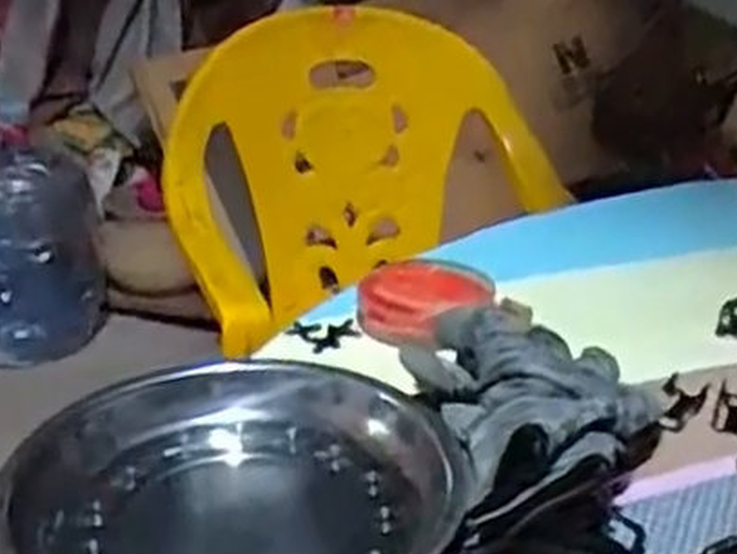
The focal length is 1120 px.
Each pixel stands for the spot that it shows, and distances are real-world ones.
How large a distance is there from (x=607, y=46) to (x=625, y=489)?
7.740 feet

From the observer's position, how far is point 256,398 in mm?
530

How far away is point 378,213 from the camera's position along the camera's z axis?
1.72m

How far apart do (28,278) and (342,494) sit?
211.1 centimetres

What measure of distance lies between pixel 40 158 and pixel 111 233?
32.2 cm

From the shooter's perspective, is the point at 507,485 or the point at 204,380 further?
the point at 204,380

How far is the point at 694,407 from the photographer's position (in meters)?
0.56

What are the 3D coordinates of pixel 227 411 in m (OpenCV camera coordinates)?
(-0.067, 0.064, 0.531)

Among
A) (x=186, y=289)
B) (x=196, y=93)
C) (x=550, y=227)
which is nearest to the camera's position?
(x=550, y=227)

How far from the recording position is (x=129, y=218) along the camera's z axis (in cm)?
270.0

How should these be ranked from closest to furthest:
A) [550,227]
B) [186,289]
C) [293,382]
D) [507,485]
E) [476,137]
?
[507,485] < [293,382] < [550,227] < [476,137] < [186,289]

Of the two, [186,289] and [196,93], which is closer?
[196,93]

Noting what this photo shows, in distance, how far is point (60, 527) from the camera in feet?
1.48

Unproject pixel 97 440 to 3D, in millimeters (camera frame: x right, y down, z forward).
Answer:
(-125, 75, 515)

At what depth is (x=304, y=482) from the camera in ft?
1.66

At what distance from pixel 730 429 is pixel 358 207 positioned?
1.18 metres

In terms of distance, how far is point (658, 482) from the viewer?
51.0 cm

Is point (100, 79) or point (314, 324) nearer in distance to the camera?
point (314, 324)

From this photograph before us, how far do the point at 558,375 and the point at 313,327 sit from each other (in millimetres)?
211

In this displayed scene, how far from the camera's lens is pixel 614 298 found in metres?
0.68

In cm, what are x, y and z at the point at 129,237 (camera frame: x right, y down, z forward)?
(-55.5, -9.3, 260.9)

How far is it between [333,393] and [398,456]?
0.162 feet

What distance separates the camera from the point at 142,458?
520 millimetres
